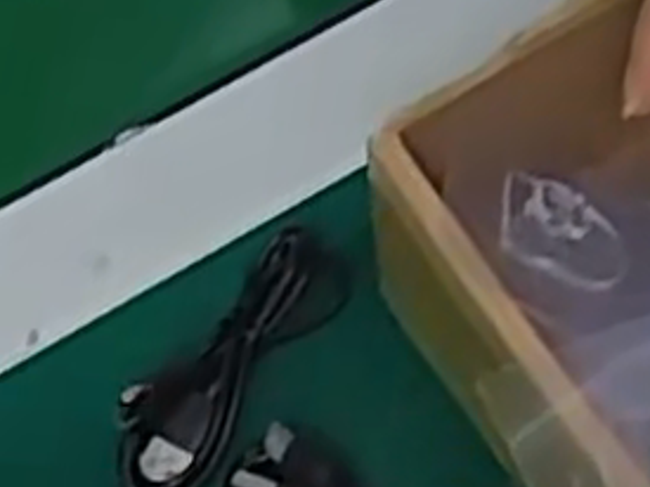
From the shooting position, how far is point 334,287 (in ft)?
1.356

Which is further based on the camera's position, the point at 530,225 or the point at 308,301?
the point at 308,301

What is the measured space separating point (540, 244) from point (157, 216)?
0.411ft

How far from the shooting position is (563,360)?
0.317 m

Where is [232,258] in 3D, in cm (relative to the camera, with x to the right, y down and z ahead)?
(-2.3, 0.4, 41.8)

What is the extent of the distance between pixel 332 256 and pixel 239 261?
0.076ft

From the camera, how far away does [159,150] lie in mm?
437

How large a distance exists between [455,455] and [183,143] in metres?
0.117

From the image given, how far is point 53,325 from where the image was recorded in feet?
1.352

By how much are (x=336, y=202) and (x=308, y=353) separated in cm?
4.5

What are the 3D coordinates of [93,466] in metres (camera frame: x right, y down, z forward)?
(-0.056, 0.054, 0.402)

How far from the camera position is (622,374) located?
1.042 ft

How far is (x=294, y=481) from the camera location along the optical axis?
373 mm

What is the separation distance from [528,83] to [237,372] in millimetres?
96

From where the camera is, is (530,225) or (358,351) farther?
(358,351)

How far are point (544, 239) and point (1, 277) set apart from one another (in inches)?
5.71

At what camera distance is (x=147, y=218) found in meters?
0.430

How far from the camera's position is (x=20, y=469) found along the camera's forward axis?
401 millimetres

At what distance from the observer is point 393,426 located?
38.4cm

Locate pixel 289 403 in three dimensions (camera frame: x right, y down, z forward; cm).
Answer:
(-0.8, 3.8, 39.2)
